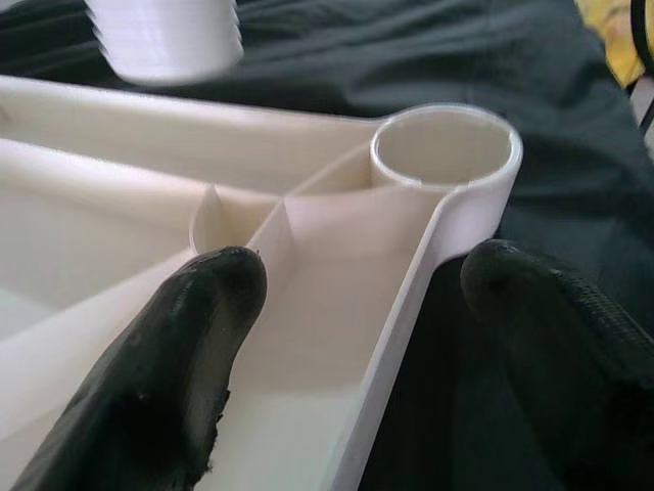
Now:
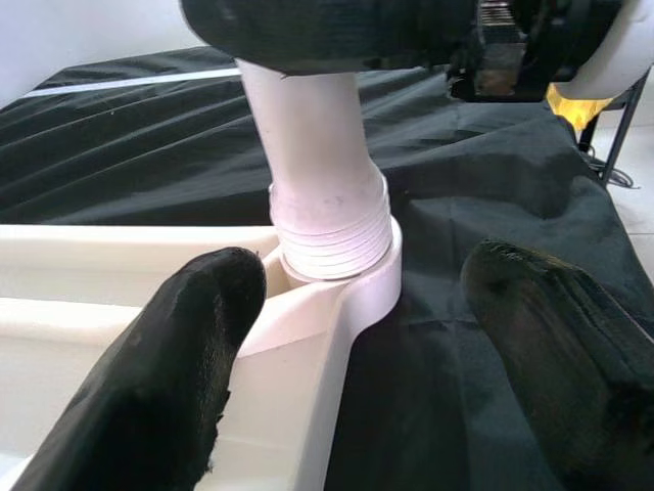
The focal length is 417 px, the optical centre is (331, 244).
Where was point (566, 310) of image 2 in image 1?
on the gripper
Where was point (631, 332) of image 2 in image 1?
on the gripper
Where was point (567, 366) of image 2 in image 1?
on the gripper
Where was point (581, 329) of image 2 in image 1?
on the gripper
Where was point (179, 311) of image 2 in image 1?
on the gripper
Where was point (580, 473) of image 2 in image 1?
on the gripper
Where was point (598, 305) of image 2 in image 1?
on the gripper
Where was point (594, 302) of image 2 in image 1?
on the gripper
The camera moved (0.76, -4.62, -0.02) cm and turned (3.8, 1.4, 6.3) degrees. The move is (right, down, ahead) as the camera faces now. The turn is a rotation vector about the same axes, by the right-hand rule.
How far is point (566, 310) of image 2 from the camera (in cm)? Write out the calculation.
Match in image 1: it moves with the camera, so can't triangulate
Depth by eye: about 6.7 cm
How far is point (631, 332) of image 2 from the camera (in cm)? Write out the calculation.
Match in image 1: it moves with the camera, so can't triangulate
Depth by eye: about 6.2 cm
